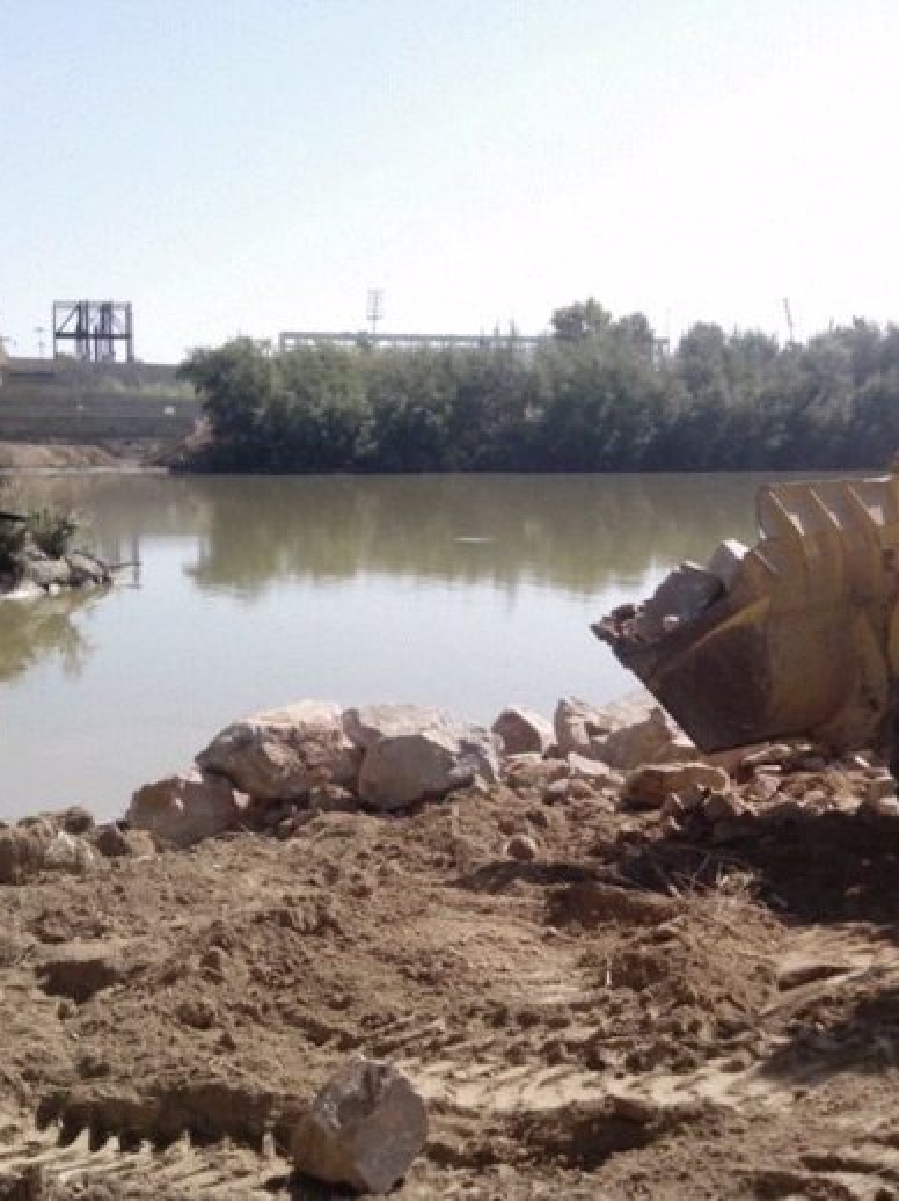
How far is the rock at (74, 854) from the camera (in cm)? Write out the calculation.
Opposite edges: (44, 856), (98, 856)
Real size ~ 23.3 cm
Size in pixels = 98 - 44 = 54 px
Focal length ~ 1650 px
Distance = focal length * real size / size in pixels = 1650 * 23.3 / 54 = 711.9 cm
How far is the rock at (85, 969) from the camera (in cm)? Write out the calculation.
Opposite edges: (35, 973), (123, 973)
Real size ~ 29.5 cm
Size in pixels = 123 - 35 = 88 px
Distance = focal length * real size / size in pixels = 1650 * 29.5 / 88 = 553.1 cm
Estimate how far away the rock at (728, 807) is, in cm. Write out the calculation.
Opposite edges: (702, 811), (748, 804)
Real size ~ 20.5 cm
Size in pixels = sqrt((748 - 702)**2 + (811 - 804)**2) = 47 px
Distance = focal length * real size / size in pixels = 1650 * 20.5 / 47 = 719.7 cm
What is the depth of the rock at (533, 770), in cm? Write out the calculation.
Opposite edges: (504, 771), (568, 771)
Real size ~ 33.2 cm
Size in pixels = 568 - 504 = 64 px
Distance = focal length * real size / size in pixels = 1650 * 33.2 / 64 = 855.9 cm
